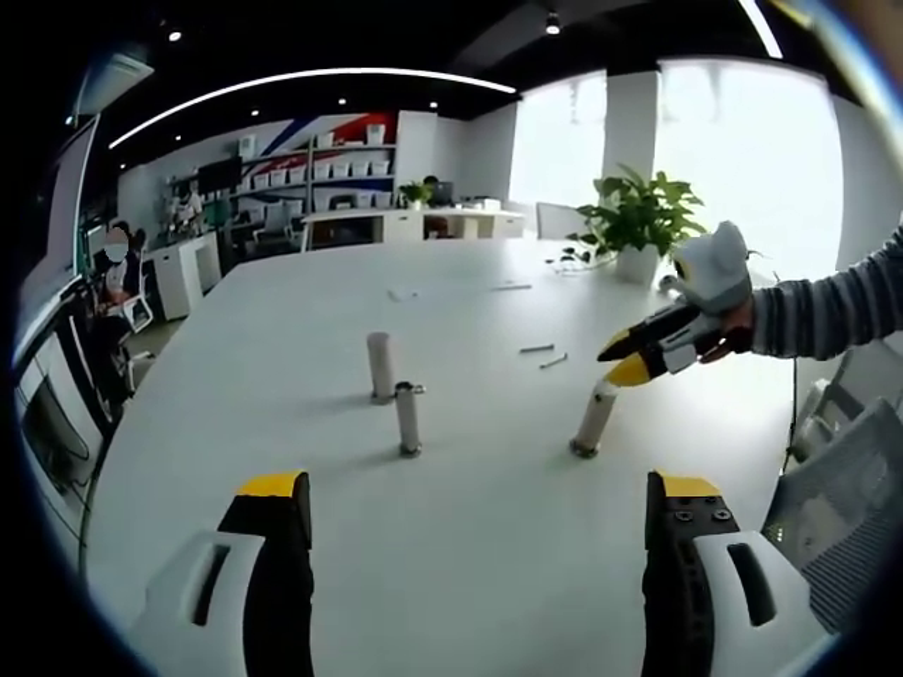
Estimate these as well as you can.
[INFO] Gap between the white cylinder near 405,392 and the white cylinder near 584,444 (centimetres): 12.3
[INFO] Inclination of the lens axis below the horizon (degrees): 28
